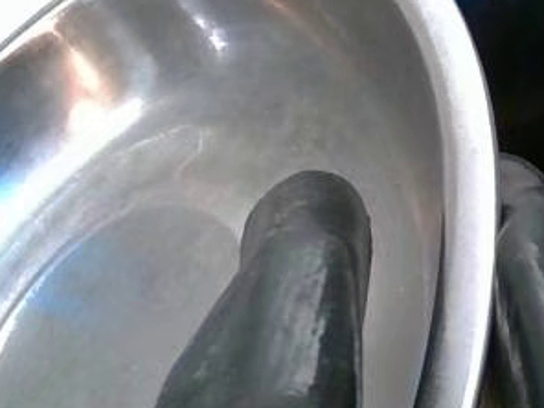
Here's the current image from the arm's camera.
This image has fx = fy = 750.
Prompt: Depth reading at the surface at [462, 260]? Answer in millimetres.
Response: roughly 69 mm

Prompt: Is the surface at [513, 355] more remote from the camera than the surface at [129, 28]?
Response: no

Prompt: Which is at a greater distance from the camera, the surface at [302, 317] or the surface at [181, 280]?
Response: the surface at [181, 280]

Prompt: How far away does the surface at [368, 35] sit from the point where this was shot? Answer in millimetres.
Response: roughly 126 mm

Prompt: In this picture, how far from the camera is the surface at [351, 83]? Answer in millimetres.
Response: roughly 136 mm

